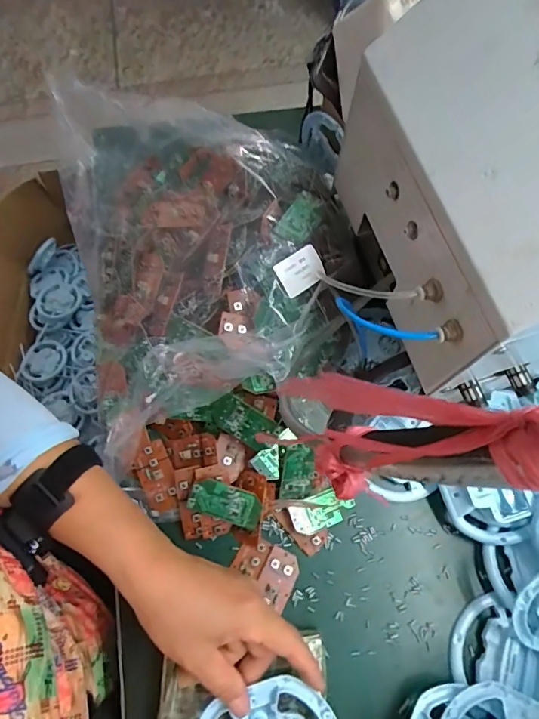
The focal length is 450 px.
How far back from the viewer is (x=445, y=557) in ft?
1.288

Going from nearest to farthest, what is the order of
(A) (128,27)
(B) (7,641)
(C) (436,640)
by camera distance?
1. (B) (7,641)
2. (C) (436,640)
3. (A) (128,27)

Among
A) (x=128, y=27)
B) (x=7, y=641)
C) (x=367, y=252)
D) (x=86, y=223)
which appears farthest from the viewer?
(x=128, y=27)

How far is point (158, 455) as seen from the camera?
397 millimetres

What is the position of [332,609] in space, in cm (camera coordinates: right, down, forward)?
(5.2, 20.7, 37.5)

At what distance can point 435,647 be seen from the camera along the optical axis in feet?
1.215

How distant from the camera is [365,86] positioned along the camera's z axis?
0.317 meters

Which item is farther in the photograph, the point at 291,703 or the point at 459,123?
the point at 291,703

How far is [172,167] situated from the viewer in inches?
18.30

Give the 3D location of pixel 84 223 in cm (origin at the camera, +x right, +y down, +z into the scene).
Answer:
(-18.1, -13.3, 44.3)

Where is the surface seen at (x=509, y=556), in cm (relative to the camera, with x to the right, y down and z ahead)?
(20.6, 16.9, 38.8)

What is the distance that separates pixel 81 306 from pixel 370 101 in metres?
0.905

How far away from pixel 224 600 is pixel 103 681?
0.182 metres

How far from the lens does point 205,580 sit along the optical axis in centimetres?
30.7

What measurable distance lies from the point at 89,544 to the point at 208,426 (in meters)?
0.137

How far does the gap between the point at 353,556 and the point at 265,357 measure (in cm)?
19.5

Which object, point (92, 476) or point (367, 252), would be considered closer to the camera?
point (92, 476)

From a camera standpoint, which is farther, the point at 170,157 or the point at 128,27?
the point at 128,27

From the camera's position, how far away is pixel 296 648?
12.08 inches

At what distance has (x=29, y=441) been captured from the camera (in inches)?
13.08

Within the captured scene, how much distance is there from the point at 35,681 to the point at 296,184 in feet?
1.276

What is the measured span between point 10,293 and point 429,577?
3.432 feet

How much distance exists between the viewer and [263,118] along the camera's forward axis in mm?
554
